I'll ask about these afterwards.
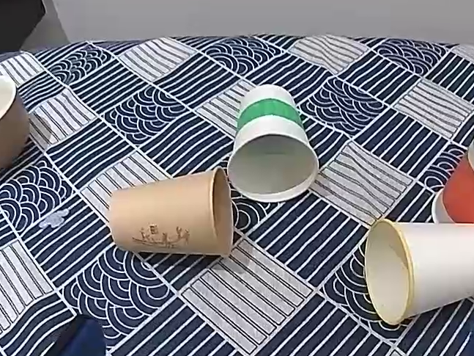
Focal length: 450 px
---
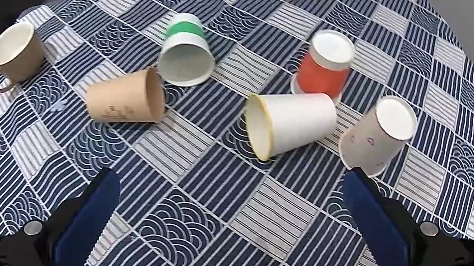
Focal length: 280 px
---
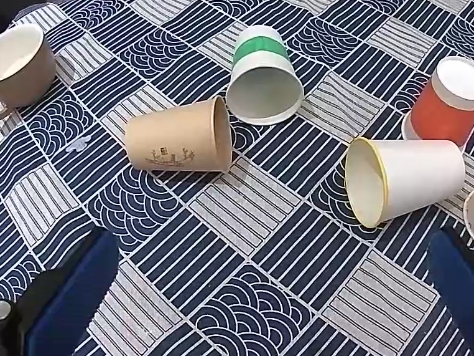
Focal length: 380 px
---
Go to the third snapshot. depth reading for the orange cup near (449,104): 30 centimetres
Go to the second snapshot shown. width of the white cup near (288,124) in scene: 6 centimetres
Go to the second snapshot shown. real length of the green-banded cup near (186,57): 9 centimetres
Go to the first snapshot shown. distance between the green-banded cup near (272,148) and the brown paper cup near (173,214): 10 centimetres
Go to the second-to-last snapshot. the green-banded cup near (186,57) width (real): 7 centimetres
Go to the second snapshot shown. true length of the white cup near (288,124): 11 centimetres
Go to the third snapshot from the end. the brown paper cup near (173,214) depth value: 31 centimetres
